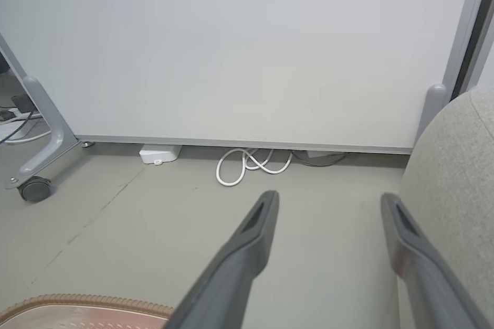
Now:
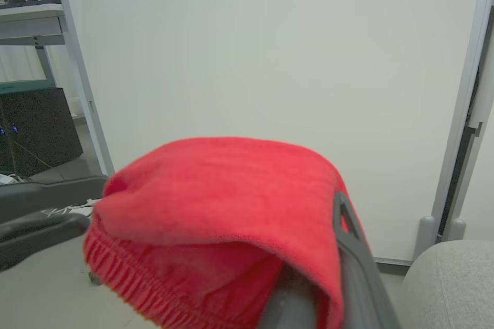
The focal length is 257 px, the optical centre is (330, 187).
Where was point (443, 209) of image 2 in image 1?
[457, 76]
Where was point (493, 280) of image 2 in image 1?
out of view
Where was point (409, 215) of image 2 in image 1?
[413, 85]
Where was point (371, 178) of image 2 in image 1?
[364, 28]
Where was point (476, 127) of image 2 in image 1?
out of view
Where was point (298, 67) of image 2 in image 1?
out of view
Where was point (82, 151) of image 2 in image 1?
[10, 65]
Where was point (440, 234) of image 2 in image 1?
hidden
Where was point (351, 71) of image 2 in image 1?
out of view
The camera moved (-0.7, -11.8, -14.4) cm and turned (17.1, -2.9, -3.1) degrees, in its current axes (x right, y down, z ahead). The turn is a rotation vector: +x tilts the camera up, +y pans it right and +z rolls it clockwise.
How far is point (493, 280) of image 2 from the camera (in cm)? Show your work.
Same point in image 1: out of view, so can't triangulate
Estimated depth ≈ 34.2 cm
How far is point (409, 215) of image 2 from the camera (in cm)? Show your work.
Same point in image 1: (413, 85)
Lens distortion: small
Without the rotation = (413, 85) rotated by (-17.1, 2.9, 3.1) degrees = (425, 170)
Disparity in y = 170 - 215 = -45 px
Pixels from centre = 170 - 187 = -17 px
Depth = (focal length * move down - pixels from centre * move ahead) / disparity = (257 * (-11.8) - (-17) * (-14.4)) / (-45) = (-3032.6 - 244.8) / (-45) = -3277.4 / (-45) = 72.8 cm
